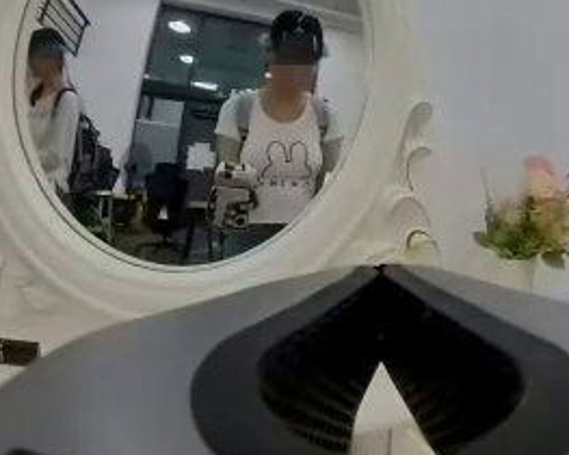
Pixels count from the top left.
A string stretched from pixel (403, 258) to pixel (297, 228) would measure 14 centimetres.
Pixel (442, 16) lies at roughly 39 centimetres from the camera.
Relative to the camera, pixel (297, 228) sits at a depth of 38 centimetres.
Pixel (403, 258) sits 41 centimetres from the camera.
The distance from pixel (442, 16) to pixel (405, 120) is 21 centimetres.
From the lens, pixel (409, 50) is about 38 centimetres away.
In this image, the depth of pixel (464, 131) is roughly 42 centimetres.
